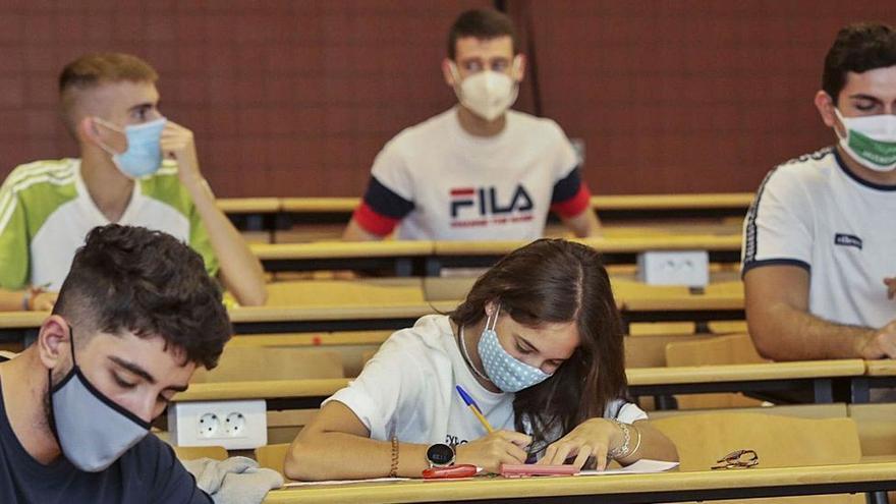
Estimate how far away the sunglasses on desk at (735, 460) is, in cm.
469.1
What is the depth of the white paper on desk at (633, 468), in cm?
467.9
